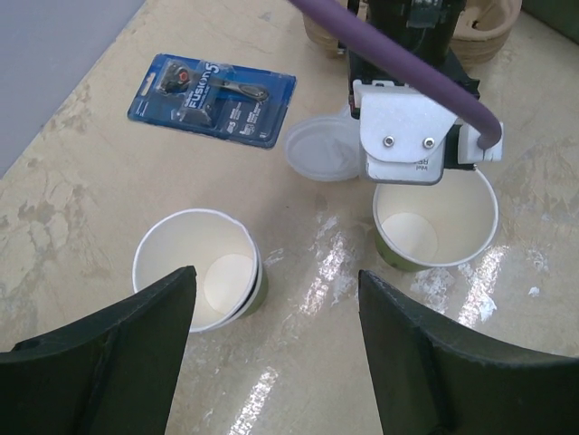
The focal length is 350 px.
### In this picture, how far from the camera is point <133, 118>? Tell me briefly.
Its depth is about 44.1 cm.

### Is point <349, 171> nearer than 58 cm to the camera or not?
Yes.

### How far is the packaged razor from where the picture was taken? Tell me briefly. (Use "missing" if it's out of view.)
The camera is 41.0 cm from the packaged razor.

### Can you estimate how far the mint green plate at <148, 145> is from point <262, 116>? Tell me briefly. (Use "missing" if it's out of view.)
missing

